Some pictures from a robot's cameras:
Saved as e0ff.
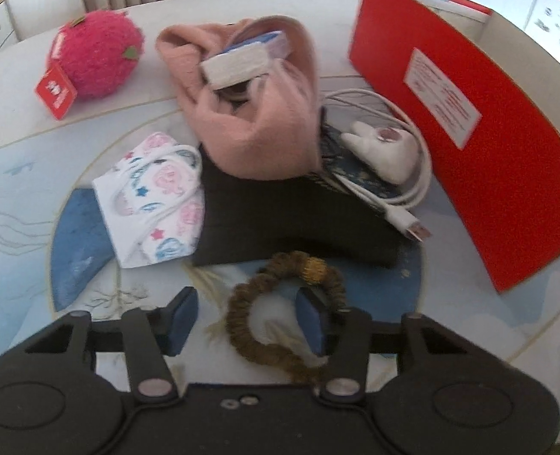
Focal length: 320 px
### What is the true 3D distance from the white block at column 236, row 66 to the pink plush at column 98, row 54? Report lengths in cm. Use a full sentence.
A straight line from the white block at column 236, row 66 to the pink plush at column 98, row 54 would be 12.4 cm long.

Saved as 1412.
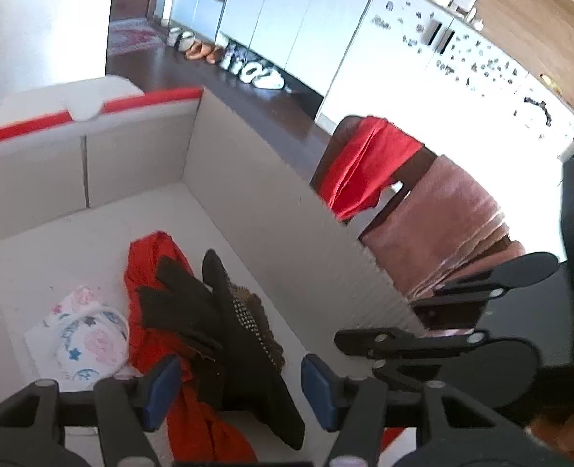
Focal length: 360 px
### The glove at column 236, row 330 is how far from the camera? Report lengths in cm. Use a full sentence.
The glove at column 236, row 330 is at a depth of 21.3 cm.

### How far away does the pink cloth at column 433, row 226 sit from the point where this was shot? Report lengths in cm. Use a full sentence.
The pink cloth at column 433, row 226 lies at roughly 54.1 cm from the camera.

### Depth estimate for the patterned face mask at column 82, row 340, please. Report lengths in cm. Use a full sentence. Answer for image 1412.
The distance between the lens and the patterned face mask at column 82, row 340 is 21.5 cm.

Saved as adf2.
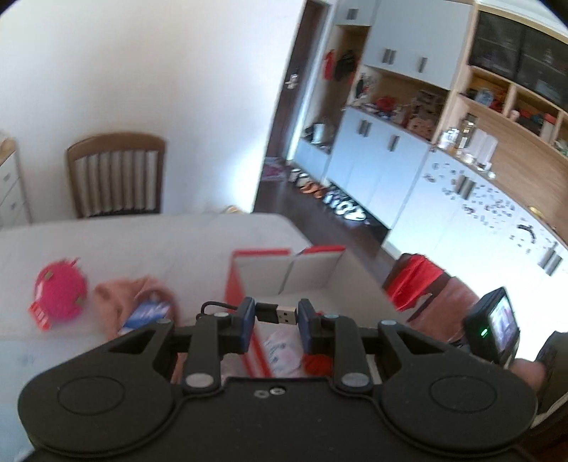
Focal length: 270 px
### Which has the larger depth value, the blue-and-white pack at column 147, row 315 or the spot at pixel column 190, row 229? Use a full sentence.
Of the blue-and-white pack at column 147, row 315 and the spot at pixel column 190, row 229, the camera is farther from the spot at pixel column 190, row 229.

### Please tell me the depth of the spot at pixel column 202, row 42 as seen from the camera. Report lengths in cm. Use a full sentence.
The spot at pixel column 202, row 42 sits 86.1 cm from the camera.

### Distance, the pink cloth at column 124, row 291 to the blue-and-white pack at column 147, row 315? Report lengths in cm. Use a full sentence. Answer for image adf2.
The blue-and-white pack at column 147, row 315 lies at a distance from the pink cloth at column 124, row 291 of about 6.7 cm.

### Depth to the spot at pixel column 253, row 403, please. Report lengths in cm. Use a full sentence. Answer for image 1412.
The z-distance from the camera to the spot at pixel column 253, row 403 is 19.6 cm.

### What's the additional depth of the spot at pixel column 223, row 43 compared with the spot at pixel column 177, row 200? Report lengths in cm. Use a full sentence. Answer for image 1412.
The distance from the camera to the spot at pixel column 223, row 43 exceeds that to the spot at pixel column 177, row 200 by 195.7 cm.

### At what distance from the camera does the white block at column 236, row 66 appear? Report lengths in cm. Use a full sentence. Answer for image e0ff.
The white block at column 236, row 66 is at a depth of 20.9 cm.

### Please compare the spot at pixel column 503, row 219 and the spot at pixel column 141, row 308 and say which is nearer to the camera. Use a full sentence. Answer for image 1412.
Of the spot at pixel column 503, row 219 and the spot at pixel column 141, row 308, the one in front from the camera's view is the spot at pixel column 141, row 308.

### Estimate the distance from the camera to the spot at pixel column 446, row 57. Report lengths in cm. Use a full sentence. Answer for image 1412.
The picture puts the spot at pixel column 446, row 57 at a depth of 142.3 cm.

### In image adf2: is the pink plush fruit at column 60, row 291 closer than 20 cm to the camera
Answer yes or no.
No.

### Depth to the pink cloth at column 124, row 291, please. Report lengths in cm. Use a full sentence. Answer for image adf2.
The camera is separated from the pink cloth at column 124, row 291 by 35.1 cm.

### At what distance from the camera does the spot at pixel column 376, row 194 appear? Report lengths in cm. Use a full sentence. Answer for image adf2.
The z-distance from the camera to the spot at pixel column 376, row 194 is 219.4 cm.

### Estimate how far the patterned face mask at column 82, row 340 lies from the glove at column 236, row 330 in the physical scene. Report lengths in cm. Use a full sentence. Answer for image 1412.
The 3D distance between the glove at column 236, row 330 and the patterned face mask at column 82, row 340 comes to 11.3 cm.

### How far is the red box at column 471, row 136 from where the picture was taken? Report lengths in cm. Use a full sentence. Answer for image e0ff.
The red box at column 471, row 136 has a depth from the camera of 18.2 cm.

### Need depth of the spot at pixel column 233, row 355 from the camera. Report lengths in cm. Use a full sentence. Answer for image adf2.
The range from the camera to the spot at pixel column 233, row 355 is 36.0 cm.

